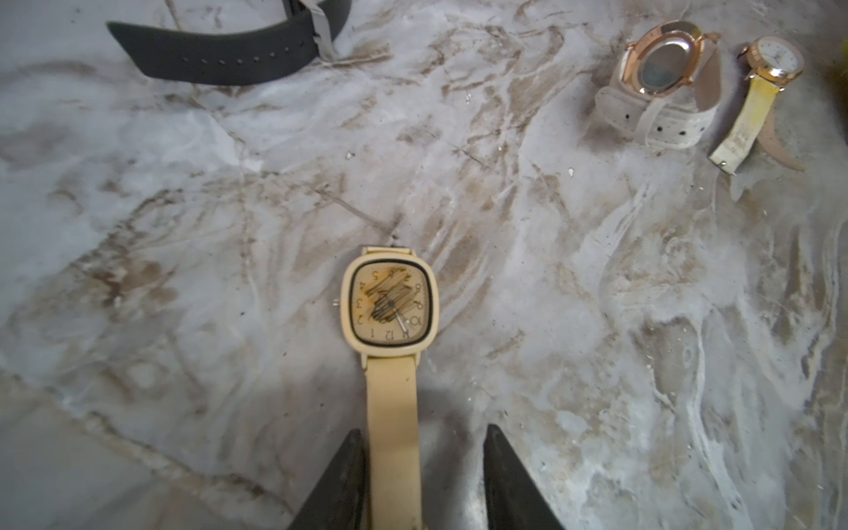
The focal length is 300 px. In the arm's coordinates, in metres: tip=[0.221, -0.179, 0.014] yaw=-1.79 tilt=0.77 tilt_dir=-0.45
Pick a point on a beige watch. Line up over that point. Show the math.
Beige watch: pixel (389, 302)
Going straight down, the gripper lands at: (419, 443)
Error right in the picture: about -0.011 m
Error up in the picture: about 0.041 m
Picture right, in the arm's axes = (cos(yaw), sin(yaw)) = (cos(-1.79), sin(-1.79)) = (-0.217, -0.976)
Picture up, in the arm's axes = (-sin(yaw), cos(yaw)) = (0.976, -0.217)
Move = error right * picture right + error up * picture up = -0.011 * (-0.217, -0.976) + 0.041 * (0.976, -0.217) = (0.042, 0.002) m
Goal = tip + move = (0.221, -0.179) + (0.042, 0.002) = (0.263, -0.177) m
Distance to move = sqrt(0.042^2 + 0.002^2) = 0.042 m
Lined up before moving (within 0.02 m)? 0.042 >= 0.02, so no
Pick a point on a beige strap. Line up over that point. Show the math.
Beige strap: pixel (393, 413)
Going straight down, the gripper lands at: (419, 443)
Error right in the picture: about -0.009 m
Error up in the picture: about 0.009 m
Picture right, in the arm's axes = (cos(yaw), sin(yaw)) = (cos(-1.79), sin(-1.79)) = (-0.217, -0.976)
Picture up, in the arm's axes = (-sin(yaw), cos(yaw)) = (0.976, -0.217)
Move = error right * picture right + error up * picture up = -0.009 * (-0.217, -0.976) + 0.009 * (0.976, -0.217) = (0.011, 0.007) m
Goal = tip + move = (0.221, -0.179) + (0.011, 0.007) = (0.232, -0.172) m
Distance to move = sqrt(0.011^2 + 0.007^2) = 0.013 m
Lined up before moving (within 0.02 m)? 0.013 < 0.02, so yes
